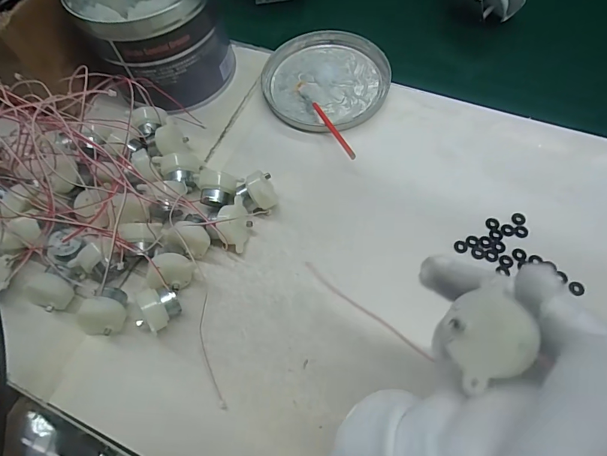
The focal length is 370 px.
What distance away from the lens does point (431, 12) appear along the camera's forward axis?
47.8 cm

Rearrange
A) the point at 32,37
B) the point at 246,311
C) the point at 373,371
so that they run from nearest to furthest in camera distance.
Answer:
1. the point at 373,371
2. the point at 246,311
3. the point at 32,37

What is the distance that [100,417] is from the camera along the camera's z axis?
266 mm

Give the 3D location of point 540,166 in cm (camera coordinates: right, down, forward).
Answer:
(21.2, -5.5, 32.9)

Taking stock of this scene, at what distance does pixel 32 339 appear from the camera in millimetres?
295

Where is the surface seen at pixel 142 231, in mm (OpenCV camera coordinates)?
(-129, 3, 301)

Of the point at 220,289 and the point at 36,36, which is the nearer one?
the point at 220,289

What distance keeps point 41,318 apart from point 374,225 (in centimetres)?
28.1

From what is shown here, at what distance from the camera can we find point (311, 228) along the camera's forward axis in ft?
1.043

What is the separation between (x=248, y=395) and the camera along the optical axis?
26.5 centimetres

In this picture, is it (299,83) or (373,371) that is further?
(299,83)

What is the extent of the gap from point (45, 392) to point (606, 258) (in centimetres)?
43.1

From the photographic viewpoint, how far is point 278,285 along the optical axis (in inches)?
11.82

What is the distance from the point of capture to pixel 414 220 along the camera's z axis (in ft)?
1.039

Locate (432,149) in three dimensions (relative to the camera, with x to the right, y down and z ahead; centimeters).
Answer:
(12.0, -7.3, 34.2)

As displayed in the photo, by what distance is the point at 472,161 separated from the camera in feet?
1.087

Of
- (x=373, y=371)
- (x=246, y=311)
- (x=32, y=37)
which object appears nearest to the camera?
(x=373, y=371)

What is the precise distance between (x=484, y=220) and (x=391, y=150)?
103mm

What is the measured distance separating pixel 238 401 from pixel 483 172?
275 millimetres

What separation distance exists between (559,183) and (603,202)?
0.115 ft

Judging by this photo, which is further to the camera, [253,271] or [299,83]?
[299,83]

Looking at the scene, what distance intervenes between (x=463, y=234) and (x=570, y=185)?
109mm

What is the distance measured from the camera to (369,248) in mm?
309
